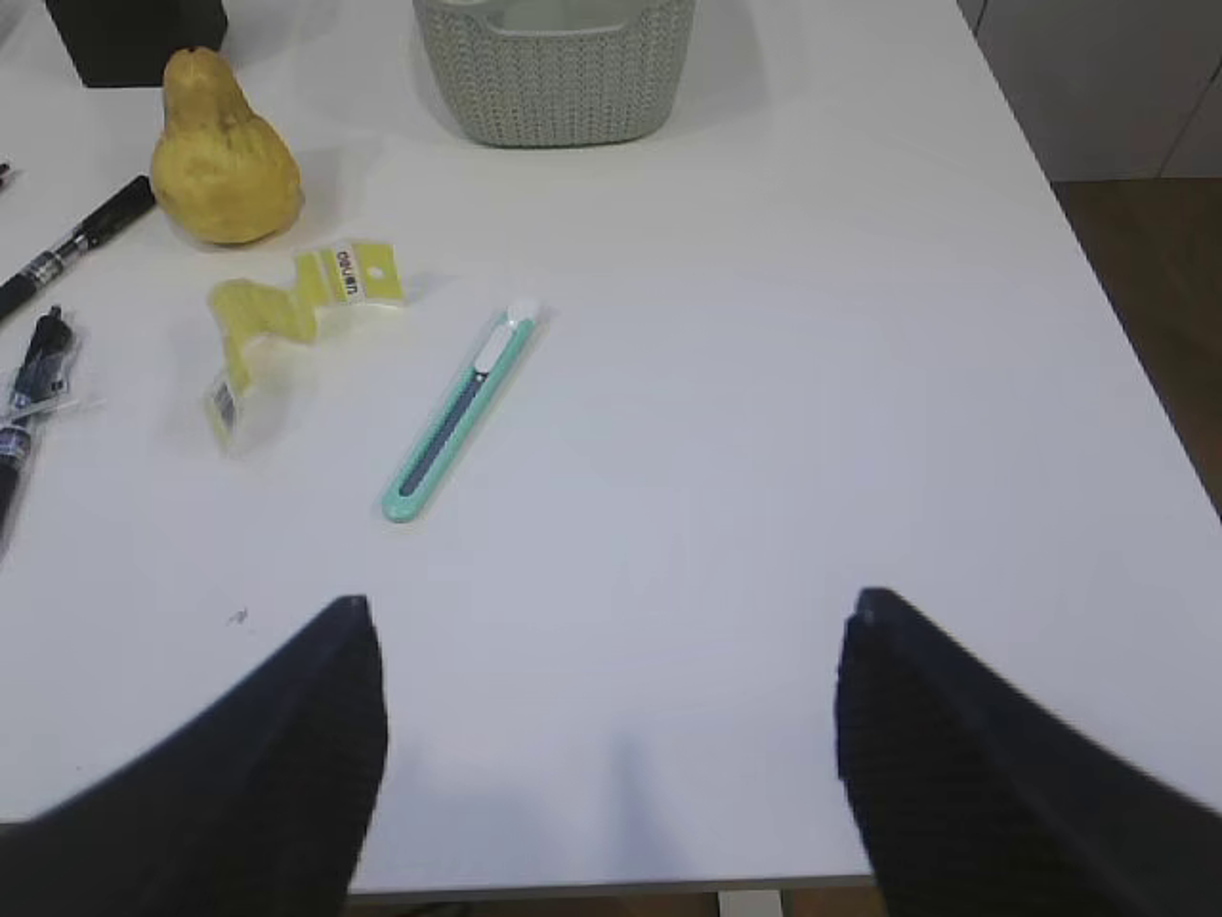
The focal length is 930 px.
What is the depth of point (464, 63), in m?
0.480
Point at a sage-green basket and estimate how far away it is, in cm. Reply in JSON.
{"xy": [531, 71], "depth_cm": 47.9}
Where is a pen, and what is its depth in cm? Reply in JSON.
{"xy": [134, 201], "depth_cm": 48.6}
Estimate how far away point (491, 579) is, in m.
0.365
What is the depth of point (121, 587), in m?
0.362
